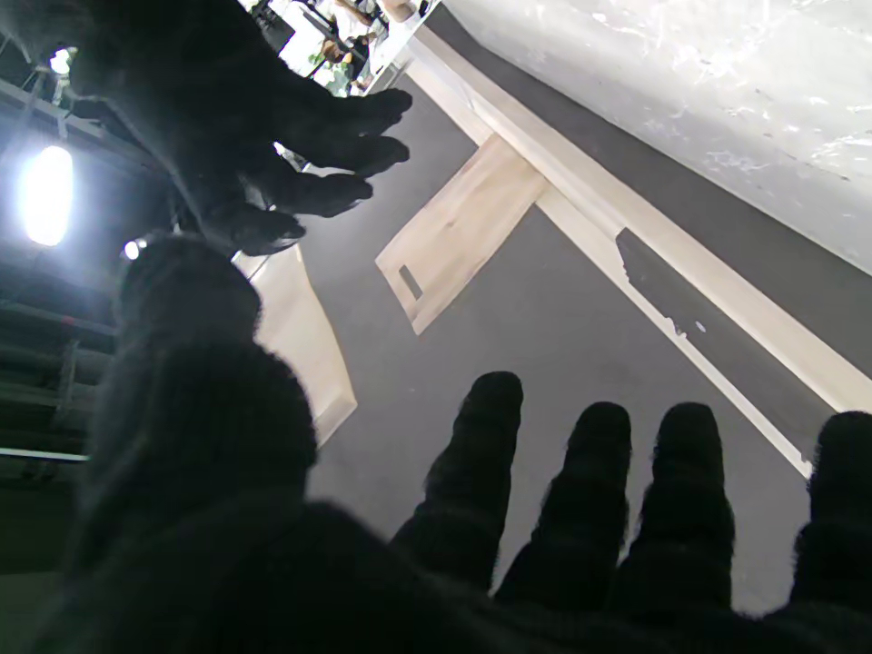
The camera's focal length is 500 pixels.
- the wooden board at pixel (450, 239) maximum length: 275 millimetres
